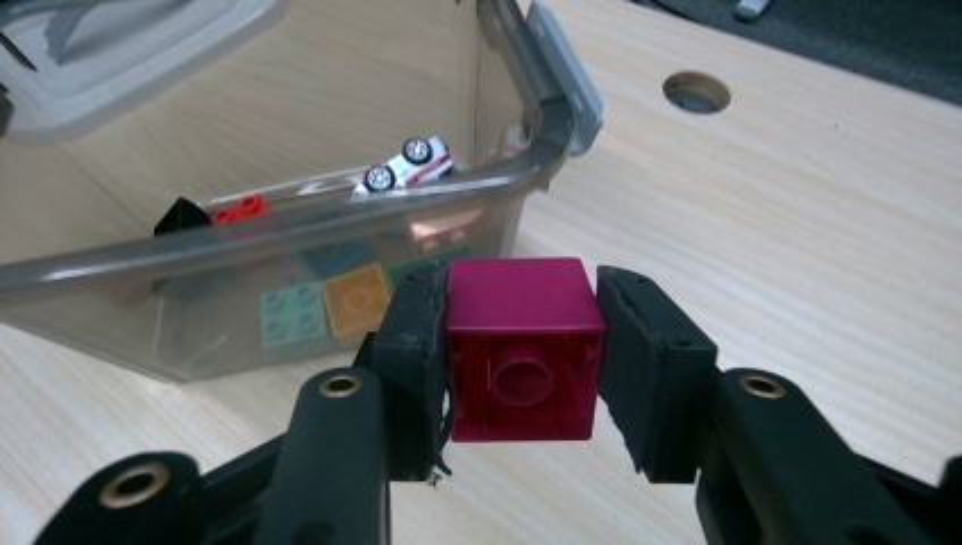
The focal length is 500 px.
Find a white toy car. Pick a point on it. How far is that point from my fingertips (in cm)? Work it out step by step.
Where the fingertips would meet: pixel (519, 301), depth ≈ 11.2 cm
White toy car: pixel (423, 164), depth ≈ 27.7 cm
Forward = object depth − fingertip depth = 27.7 − 11.2 = 16.5 cm
Right of the fingertips ≈ -4.1 cm
Down from the fingertips ≈ -6.7 cm
Distance = √(forward² + right² + down²) = √(16.5² + (-4.1)² + (-6.7)²) = 18.3 cm
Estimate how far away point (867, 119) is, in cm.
35.1
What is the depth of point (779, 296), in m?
0.277
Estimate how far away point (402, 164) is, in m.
0.274
